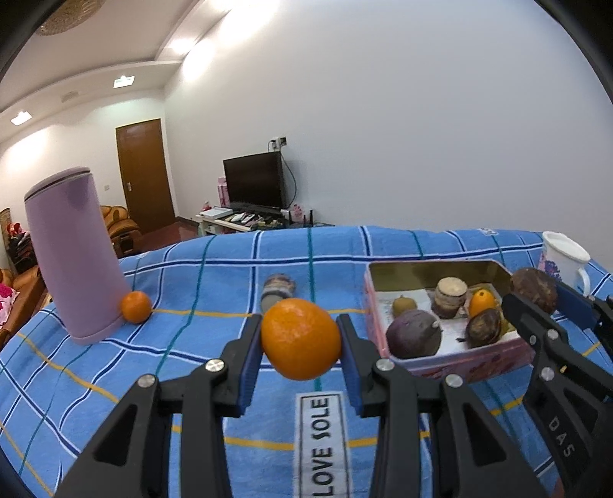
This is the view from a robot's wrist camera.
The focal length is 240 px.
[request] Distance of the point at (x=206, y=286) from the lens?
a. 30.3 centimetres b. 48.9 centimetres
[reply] a
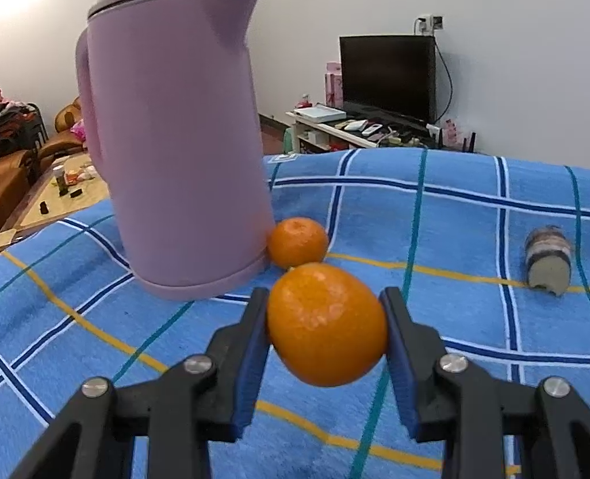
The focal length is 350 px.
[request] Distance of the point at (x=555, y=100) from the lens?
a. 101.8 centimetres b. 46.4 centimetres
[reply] a
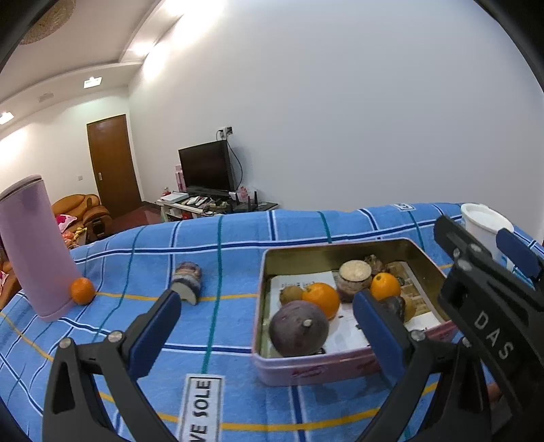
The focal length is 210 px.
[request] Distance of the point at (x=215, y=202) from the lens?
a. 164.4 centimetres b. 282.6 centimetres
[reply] a
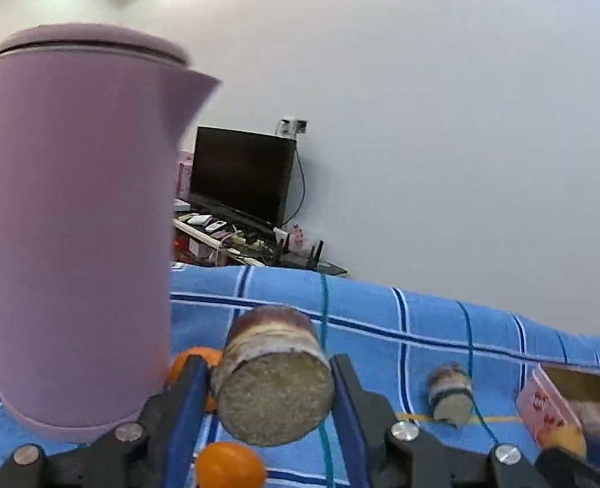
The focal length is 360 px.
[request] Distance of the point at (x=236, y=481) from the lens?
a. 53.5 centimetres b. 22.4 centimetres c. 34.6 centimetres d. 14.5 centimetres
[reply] d
